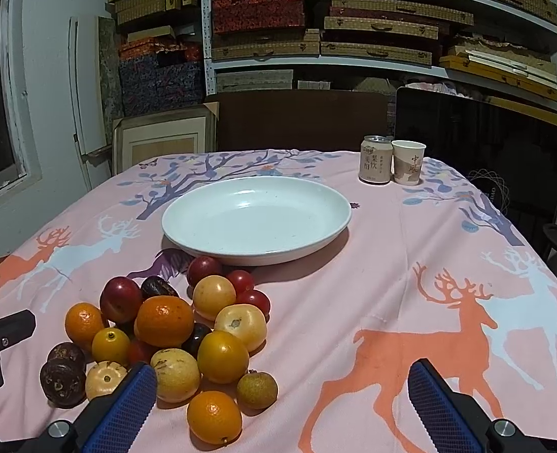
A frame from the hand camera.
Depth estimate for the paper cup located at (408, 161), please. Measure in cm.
58.0 cm
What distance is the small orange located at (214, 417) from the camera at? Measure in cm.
16.3 cm
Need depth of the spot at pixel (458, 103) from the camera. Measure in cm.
118.3 cm
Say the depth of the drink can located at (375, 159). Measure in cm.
58.4 cm
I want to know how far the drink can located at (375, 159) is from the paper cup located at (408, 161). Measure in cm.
6.9 cm
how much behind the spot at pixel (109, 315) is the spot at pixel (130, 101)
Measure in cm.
141.2 cm
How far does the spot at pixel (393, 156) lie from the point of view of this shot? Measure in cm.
60.3 cm
